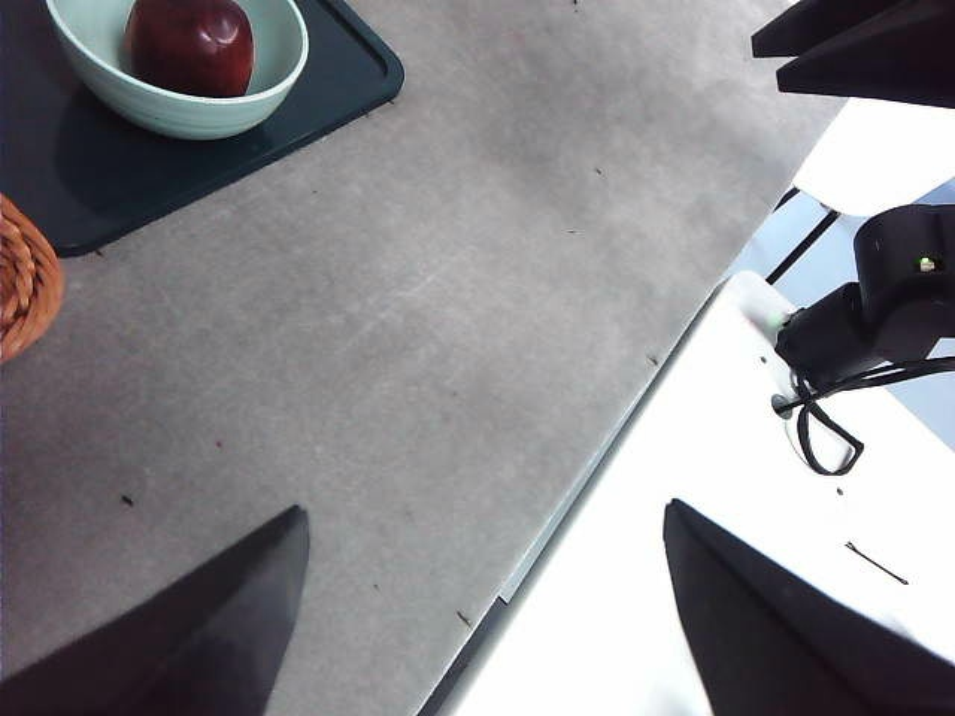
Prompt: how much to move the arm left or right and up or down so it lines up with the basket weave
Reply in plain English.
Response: 16.8 centimeters to the left and 1.2 centimeters up to line up with the basket weave.

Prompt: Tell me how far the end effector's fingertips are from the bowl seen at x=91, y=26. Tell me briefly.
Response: About 36.8 centimeters straight-line.

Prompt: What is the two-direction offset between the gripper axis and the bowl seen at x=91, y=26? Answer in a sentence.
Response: To center the bowl seen at x=91, y=26 on the tool axis, the gripper moves 20.7 centimeters to the left and 11.0 centimeters up.

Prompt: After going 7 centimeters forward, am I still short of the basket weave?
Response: Yes.

